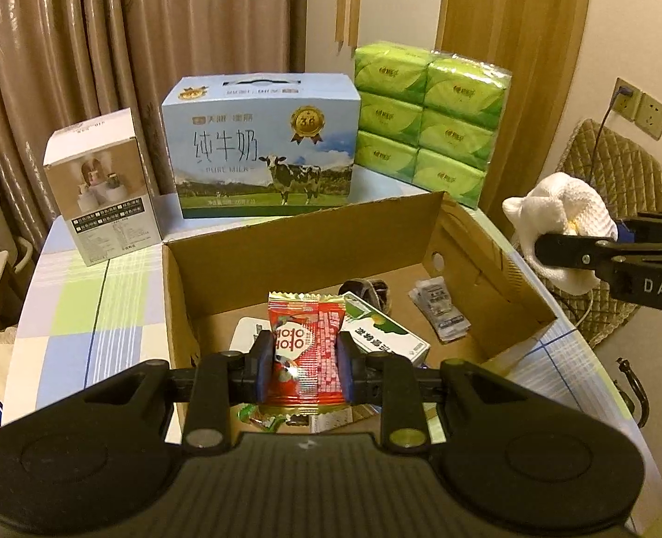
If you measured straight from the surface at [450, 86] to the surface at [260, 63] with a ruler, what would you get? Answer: ~0.976 meters
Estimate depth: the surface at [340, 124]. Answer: ~0.441 meters
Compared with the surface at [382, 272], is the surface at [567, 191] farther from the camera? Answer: no
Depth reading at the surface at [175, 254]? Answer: ~0.314 meters
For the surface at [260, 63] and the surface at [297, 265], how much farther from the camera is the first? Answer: ~0.766 meters
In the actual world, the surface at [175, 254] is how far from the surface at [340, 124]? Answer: ~0.278 meters
